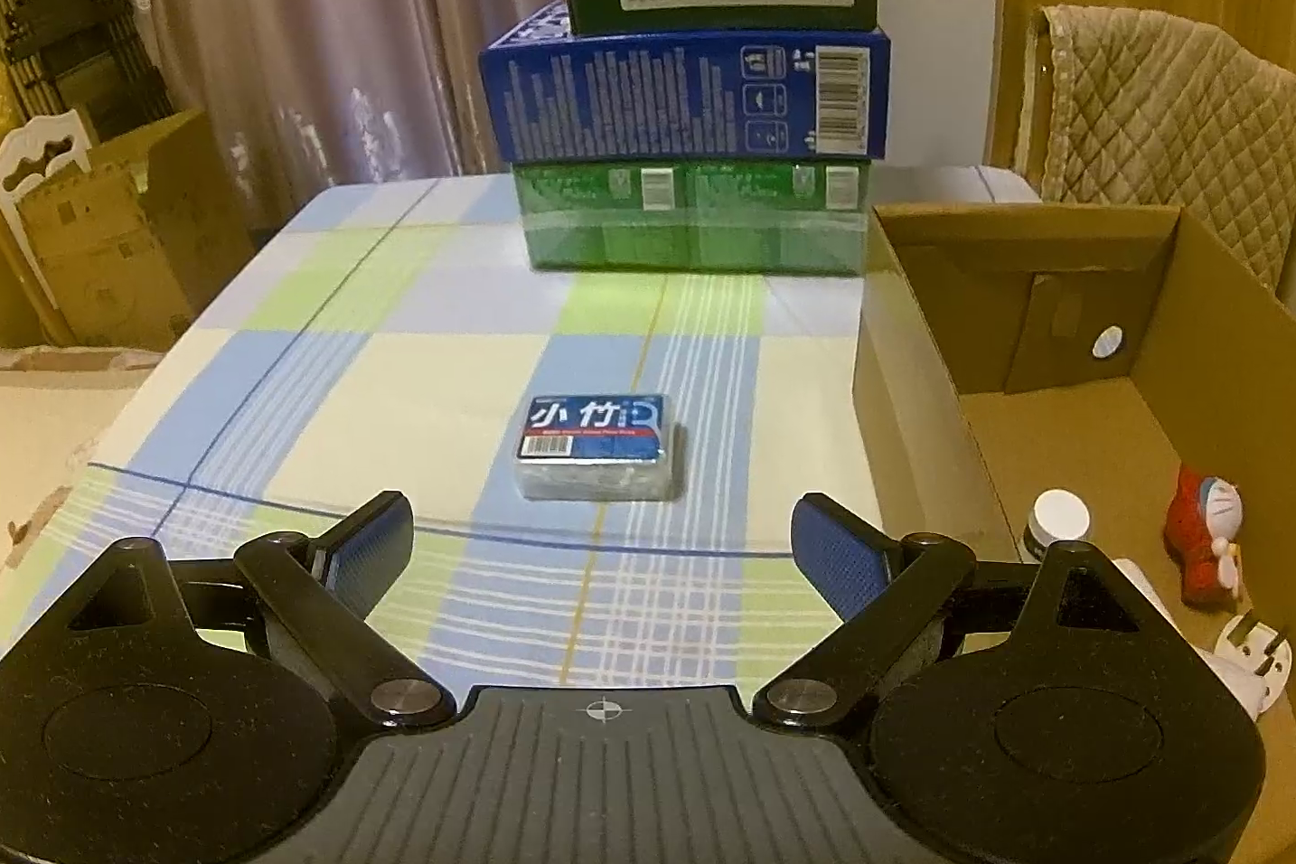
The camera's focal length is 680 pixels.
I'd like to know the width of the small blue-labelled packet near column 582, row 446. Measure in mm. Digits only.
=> 81
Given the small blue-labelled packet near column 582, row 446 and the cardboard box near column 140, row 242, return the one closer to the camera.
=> small blue-labelled packet
